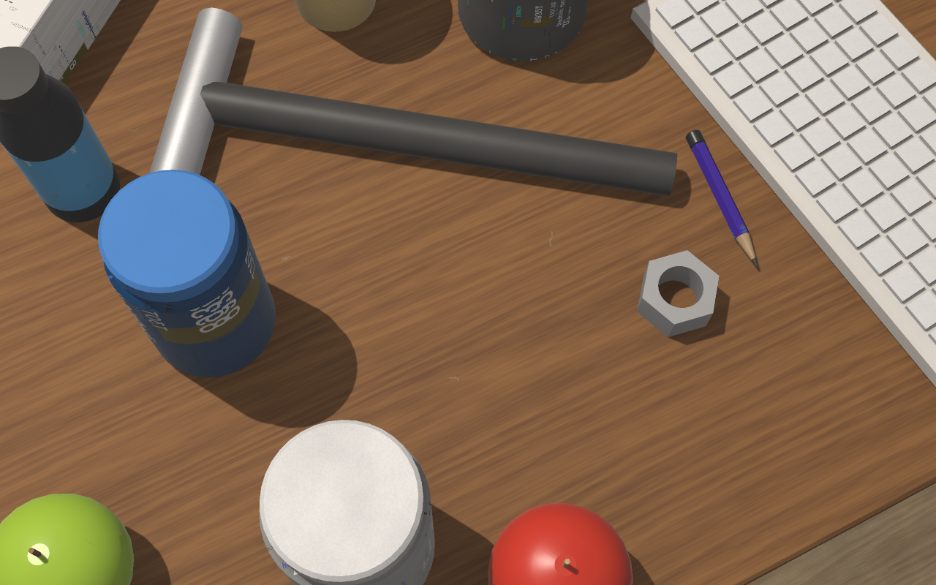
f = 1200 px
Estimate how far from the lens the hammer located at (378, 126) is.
67.7 cm

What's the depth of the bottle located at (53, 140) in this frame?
60.2 cm

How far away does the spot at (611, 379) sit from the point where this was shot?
64.8 cm

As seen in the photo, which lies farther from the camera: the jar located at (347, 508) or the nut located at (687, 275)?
the nut

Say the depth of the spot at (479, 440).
63.5 cm

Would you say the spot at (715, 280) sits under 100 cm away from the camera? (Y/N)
Y

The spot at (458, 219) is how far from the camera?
68.3 cm

